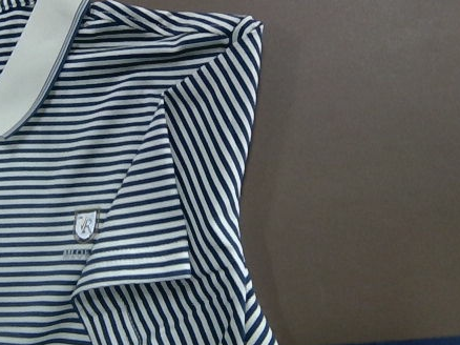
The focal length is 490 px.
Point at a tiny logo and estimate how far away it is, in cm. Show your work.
Position in the image: (85, 218)
Endpoints: (83, 241), (87, 211)
Apparent size = √((87 − 83)² + (241 − 211)²) = 30 px
Actual size ≈ 1.9 cm
Distance = focal length × actual size ÷ apparent size = 490 × 1.9 ÷ 30 = 31.0 cm
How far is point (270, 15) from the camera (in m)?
0.305
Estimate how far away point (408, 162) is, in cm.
26.1
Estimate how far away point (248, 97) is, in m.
0.282
